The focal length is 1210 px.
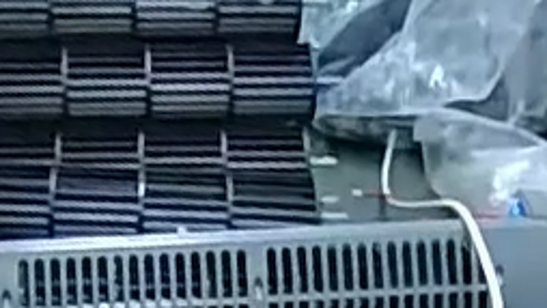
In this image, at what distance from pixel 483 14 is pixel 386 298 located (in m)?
0.200

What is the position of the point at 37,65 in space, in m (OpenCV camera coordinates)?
(-0.120, -0.045, 0.614)

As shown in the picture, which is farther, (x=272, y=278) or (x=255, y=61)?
(x=255, y=61)

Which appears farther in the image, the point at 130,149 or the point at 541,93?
the point at 541,93

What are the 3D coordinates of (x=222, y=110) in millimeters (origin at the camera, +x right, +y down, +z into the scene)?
(-26, -22, 629)

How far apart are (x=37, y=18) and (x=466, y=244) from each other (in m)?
0.239

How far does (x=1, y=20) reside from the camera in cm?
62.0

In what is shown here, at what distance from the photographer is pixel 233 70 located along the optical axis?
0.622 metres

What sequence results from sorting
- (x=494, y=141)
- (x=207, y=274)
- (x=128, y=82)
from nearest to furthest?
1. (x=207, y=274)
2. (x=128, y=82)
3. (x=494, y=141)

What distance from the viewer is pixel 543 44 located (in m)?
0.794

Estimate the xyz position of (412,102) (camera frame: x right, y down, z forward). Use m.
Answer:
(0.080, -0.030, 0.723)

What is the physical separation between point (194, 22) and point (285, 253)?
13.9 centimetres

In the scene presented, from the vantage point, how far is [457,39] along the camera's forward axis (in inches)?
28.28

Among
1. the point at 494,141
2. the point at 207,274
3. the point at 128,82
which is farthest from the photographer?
the point at 494,141

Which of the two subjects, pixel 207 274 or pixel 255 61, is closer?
pixel 207 274

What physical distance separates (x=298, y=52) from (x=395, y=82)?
11.0cm

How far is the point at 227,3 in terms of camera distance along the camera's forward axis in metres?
0.620

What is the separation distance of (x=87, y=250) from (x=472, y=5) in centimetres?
27.9

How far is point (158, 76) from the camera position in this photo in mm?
624

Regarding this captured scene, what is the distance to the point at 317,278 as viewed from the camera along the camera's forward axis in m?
0.568

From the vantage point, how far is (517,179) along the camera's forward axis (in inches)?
24.99

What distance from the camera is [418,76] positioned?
71.4 centimetres

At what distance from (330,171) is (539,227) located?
0.129m
